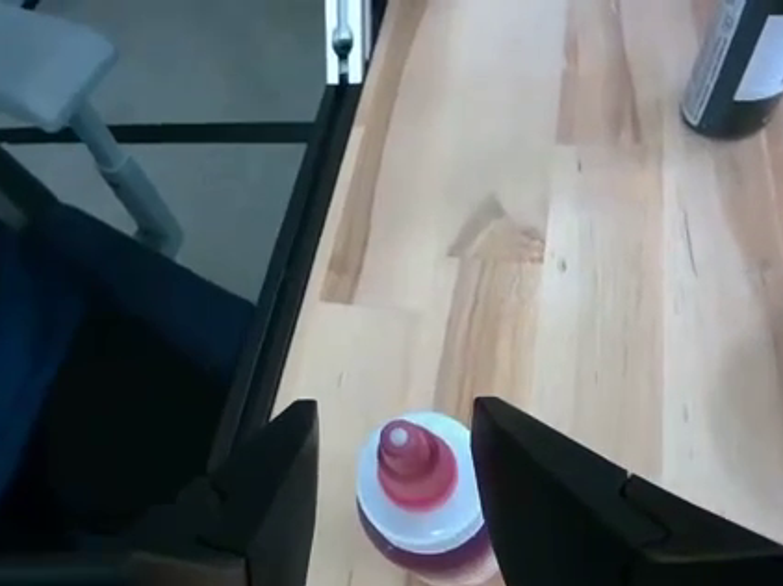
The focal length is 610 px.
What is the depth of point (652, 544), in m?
0.059
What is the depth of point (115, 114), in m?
1.693
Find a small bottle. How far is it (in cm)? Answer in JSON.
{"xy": [759, 28], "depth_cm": 20.1}
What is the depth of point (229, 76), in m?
1.651
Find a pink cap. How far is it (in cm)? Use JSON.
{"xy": [418, 464], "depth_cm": 11.2}
